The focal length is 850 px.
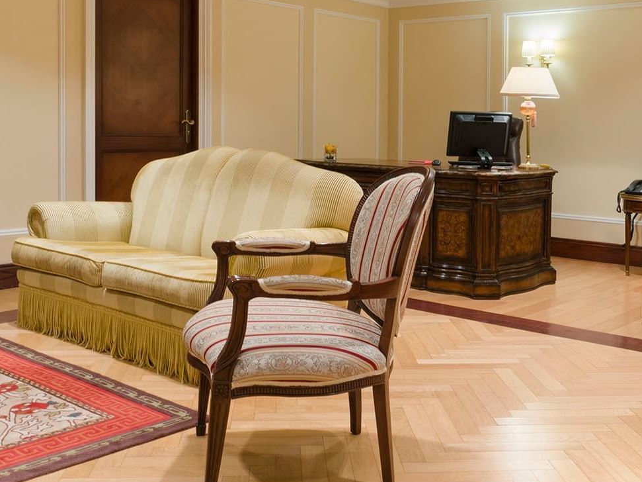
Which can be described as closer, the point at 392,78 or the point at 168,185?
the point at 168,185

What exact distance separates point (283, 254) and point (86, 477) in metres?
0.97

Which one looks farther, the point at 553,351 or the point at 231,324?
the point at 553,351

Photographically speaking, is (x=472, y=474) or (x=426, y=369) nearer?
(x=472, y=474)

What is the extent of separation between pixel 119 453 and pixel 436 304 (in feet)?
10.2

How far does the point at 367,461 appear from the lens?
2.96 m

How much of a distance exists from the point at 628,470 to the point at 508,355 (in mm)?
1552

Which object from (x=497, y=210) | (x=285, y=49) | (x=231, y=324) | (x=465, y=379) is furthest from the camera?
(x=285, y=49)

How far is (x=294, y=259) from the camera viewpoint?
3.88 m

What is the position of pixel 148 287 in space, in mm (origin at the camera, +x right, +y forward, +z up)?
(-783, 3957, -209)

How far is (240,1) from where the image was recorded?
7666mm

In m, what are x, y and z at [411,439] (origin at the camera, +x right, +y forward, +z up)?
(0.34, 3.18, -0.74)

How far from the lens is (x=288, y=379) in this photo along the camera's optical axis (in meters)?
2.51

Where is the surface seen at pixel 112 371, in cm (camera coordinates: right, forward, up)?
(-97, 407, -61)

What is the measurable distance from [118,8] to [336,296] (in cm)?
502

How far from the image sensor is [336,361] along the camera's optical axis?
2.52 metres

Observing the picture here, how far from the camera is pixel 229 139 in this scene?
774 cm

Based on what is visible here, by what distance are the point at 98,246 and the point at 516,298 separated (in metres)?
2.90

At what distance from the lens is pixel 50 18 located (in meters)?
6.33

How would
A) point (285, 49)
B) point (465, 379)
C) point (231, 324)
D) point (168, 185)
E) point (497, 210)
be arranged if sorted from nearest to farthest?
point (231, 324)
point (465, 379)
point (168, 185)
point (497, 210)
point (285, 49)

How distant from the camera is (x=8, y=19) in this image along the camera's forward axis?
6.09 meters

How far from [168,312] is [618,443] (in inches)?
79.2

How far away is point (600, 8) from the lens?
7614 mm
